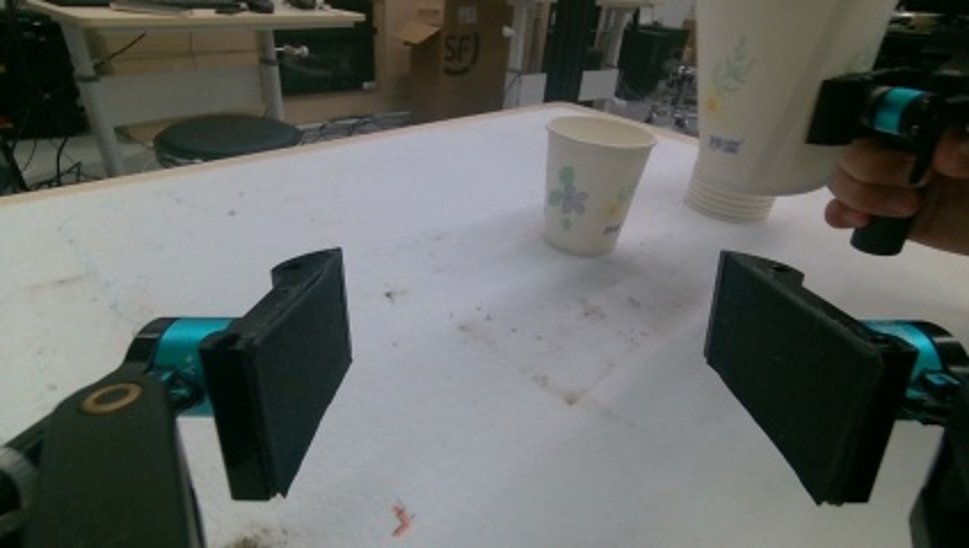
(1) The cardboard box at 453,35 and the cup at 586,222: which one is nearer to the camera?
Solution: Of the cardboard box at 453,35 and the cup at 586,222, the lower depth value goes to the cup.
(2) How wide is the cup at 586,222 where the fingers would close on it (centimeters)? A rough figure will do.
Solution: The breadth of the cup at 586,222 is about 6 centimeters.
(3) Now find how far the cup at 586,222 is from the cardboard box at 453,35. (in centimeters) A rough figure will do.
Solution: The cup at 586,222 lies at a distance from the cardboard box at 453,35 of about 245 centimeters.
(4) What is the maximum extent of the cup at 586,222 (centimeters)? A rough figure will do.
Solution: Along its longest axis, the cup at 586,222 measures 10 centimeters.
